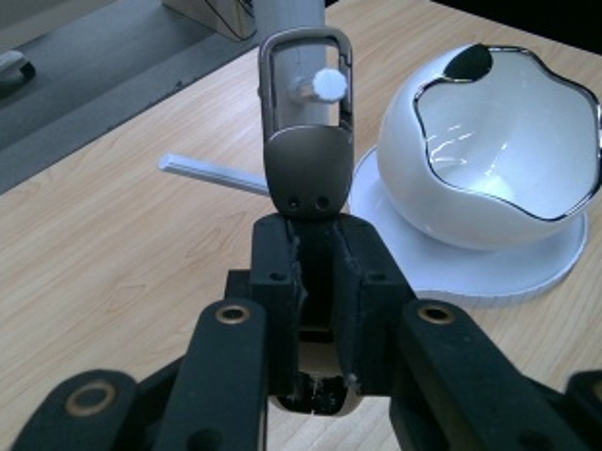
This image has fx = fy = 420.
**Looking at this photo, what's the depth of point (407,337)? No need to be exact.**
Roughly 7 centimeters.

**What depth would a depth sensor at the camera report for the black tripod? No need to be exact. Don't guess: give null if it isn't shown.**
null

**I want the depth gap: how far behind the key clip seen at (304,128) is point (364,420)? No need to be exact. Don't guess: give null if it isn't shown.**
Roughly 14 centimeters.

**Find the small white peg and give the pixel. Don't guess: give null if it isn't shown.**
(328,84)

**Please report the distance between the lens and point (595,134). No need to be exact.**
Roughly 27 centimeters.

